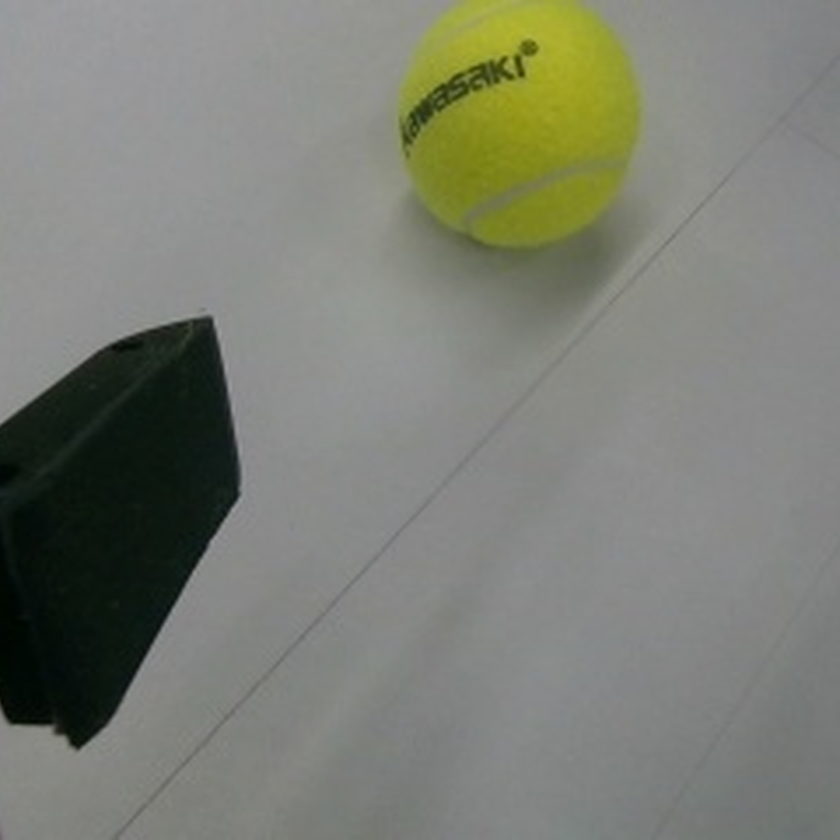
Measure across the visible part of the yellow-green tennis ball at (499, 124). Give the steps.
Physical size ≈ 6.2 cm
Endpoints: (400, 124), (638, 124)
Size in the image = 638 − 400 = 238 px
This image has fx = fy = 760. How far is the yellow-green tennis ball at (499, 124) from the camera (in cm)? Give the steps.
Depth = focal length × physical size / size in the image = 760 × 6.2 / 238 = 19.8 cm
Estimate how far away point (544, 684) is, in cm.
18.4
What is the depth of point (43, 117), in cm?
23.7
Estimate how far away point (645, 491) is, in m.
0.209
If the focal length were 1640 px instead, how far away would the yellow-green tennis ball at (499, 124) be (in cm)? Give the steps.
Depth = focal length × physical size / size in the image = 1640 × 6.2 / 238 = 42.7 cm
